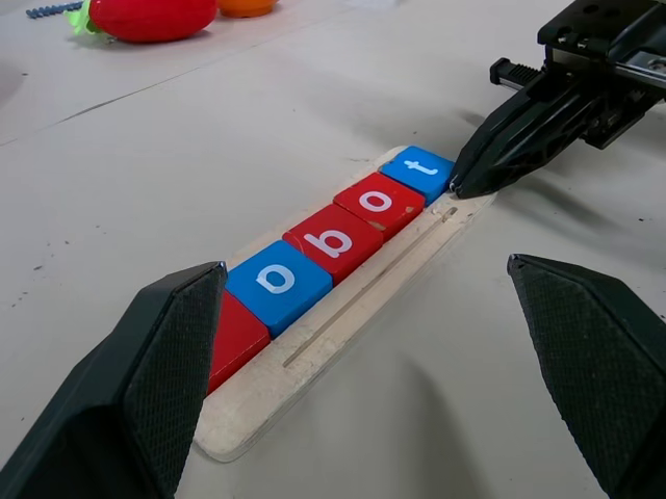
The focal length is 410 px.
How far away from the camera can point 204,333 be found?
0.09m

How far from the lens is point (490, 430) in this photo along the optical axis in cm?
12.1

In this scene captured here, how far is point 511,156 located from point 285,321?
12.4cm

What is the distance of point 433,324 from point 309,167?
0.12 metres

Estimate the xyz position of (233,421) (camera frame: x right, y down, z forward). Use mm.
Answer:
(-30, 51, 123)

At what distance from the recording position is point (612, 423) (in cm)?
6.6

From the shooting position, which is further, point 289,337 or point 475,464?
point 289,337

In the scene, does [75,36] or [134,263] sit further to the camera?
[75,36]

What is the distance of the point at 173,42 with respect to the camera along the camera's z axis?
0.38m

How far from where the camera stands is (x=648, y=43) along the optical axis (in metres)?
0.16

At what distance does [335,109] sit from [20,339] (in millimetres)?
212

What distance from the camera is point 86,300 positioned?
16.0 centimetres

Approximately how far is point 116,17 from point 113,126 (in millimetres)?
129

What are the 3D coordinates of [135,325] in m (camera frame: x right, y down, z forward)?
(-0.033, 0.012, 0.069)

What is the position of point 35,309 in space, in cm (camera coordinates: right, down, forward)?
(-11.6, 2.2, 15.7)

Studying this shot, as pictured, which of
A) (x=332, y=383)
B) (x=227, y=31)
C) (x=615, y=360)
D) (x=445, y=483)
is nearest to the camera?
(x=615, y=360)

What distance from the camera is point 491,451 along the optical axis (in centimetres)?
11.7

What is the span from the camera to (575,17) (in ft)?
0.57

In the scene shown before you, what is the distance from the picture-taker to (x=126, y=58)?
13.84 inches

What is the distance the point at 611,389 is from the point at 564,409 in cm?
1.5

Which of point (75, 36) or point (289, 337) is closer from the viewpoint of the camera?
point (289, 337)

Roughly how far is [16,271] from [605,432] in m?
0.21

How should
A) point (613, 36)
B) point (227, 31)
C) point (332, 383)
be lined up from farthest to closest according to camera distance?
point (227, 31), point (613, 36), point (332, 383)
